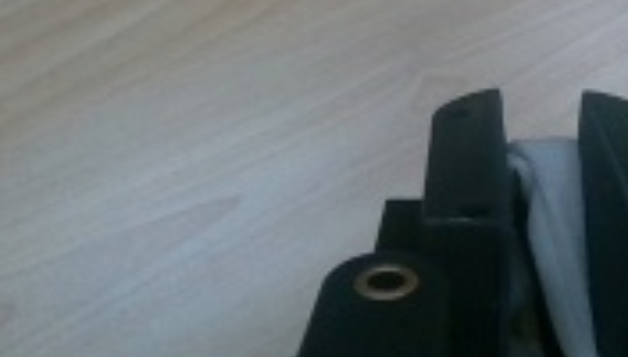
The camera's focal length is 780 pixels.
In this image, the depth of the point at column 44, row 169 is roughly 0.270 meters.
Depth comparison of the point at column 326, row 348 and the point at column 144, row 183: the farther is the point at column 144, row 183.
The straight-line distance between the point at column 326, row 348 and the point at column 44, row 169 is 0.222 meters.
The camera is separated from the point at column 447, row 208 by 0.080 meters.
The distance from the camera to the point at column 576, row 255 is 0.090 meters.
The distance separating the point at column 212, row 41 and the point at column 576, row 255 is roughly 0.207 meters.
The point at column 447, row 208 lies at a distance from the point at column 144, row 183 of about 0.196 meters.
